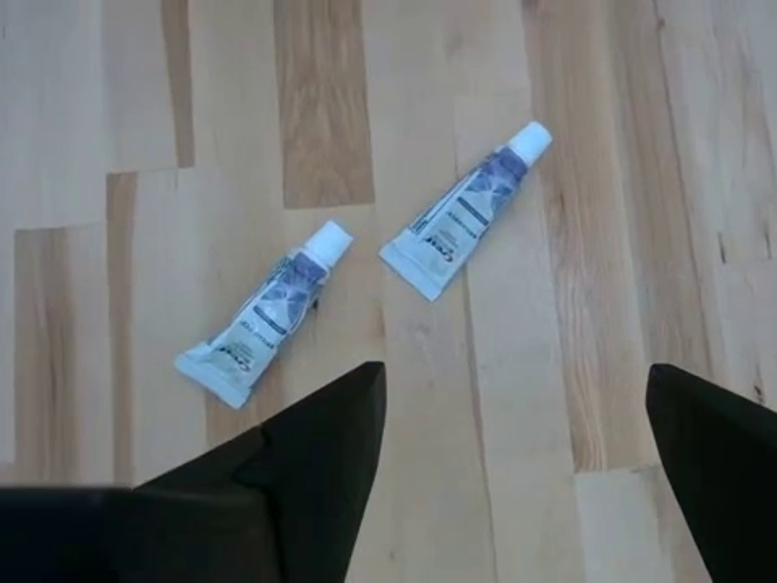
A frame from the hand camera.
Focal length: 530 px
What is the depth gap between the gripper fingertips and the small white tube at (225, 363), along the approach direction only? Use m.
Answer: About 0.122 m along the axis.
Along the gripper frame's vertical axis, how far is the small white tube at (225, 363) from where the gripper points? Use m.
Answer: The gripper should go 0.060 m down.
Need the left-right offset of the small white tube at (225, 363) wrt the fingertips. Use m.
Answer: Around 0.124 m to the left.
